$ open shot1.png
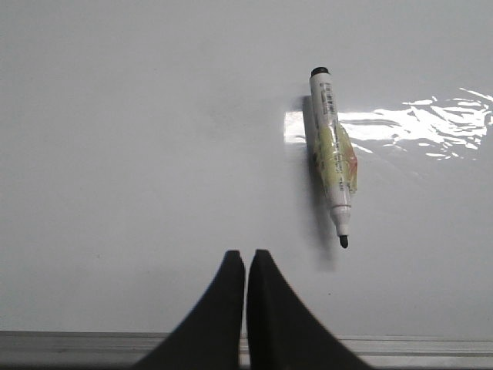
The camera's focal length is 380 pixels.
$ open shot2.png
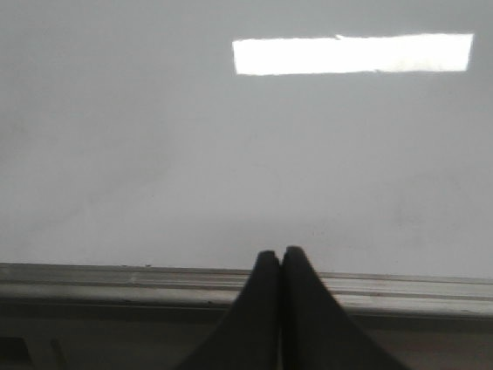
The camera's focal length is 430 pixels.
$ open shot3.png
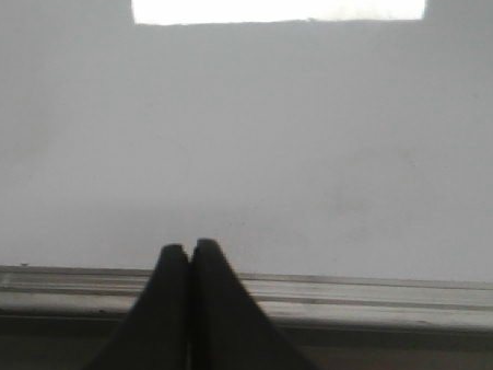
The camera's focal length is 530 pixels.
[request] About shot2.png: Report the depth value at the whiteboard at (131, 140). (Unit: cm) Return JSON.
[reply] {"estimate_cm": 26}
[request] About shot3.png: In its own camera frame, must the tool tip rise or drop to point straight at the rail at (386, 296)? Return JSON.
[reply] {"estimate": "down"}
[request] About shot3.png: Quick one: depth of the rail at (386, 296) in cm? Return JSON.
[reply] {"estimate_cm": 23}
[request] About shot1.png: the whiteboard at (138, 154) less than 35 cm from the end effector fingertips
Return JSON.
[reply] {"estimate": true}
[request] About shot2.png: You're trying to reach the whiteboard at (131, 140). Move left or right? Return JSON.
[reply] {"estimate": "left"}
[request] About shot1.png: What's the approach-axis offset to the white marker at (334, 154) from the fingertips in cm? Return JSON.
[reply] {"estimate_cm": 14}
